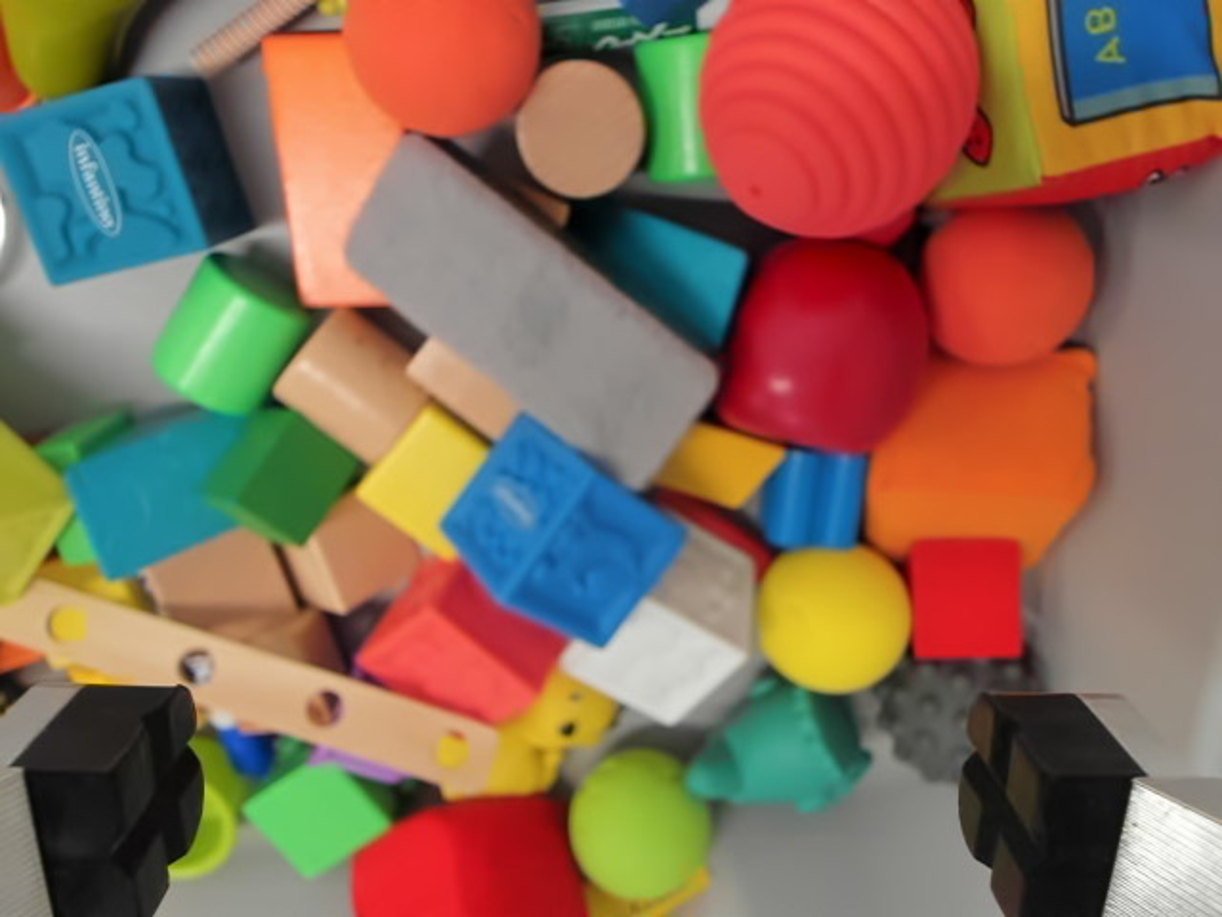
Okay, and how long is the long grey block at pixel (527, 312)? (Unit: inches) Format: JSON

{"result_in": 5.0}

From where this photo was taken, how far away is the red ribbed ball at pixel (841, 107)? (Unit: inches) Format: JSON

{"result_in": 10.0}

I'm trying to tell which is farther from the camera, the teal cube at pixel (117, 178) or the small red cube at pixel (963, 598). Format: JSON

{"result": "small red cube"}

Measured side to side, is the yellow ball at pixel (833, 616) larger than 1.1 inches? Format: JSON

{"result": true}

I'm about to grab the small red cube at pixel (963, 598). How wide is it? (Unit: inches) Format: JSON

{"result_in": 1.6}

Of the two, the green cylinder and the lime ball at pixel (636, 824), which is closest to the camera? Format: JSON

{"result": "green cylinder"}

